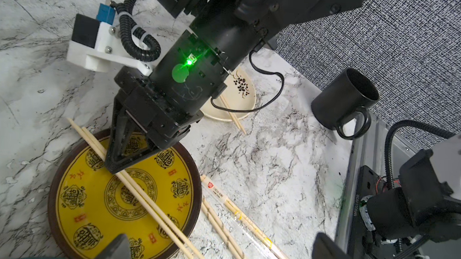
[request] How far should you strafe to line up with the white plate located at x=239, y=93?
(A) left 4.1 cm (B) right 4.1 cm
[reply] (B) right 4.1 cm
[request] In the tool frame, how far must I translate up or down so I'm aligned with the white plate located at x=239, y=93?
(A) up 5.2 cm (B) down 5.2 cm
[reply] (B) down 5.2 cm
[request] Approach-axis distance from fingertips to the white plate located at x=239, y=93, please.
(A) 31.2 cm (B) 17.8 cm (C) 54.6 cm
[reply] (A) 31.2 cm
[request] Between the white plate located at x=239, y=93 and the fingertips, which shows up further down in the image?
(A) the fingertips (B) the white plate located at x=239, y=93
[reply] (A) the fingertips
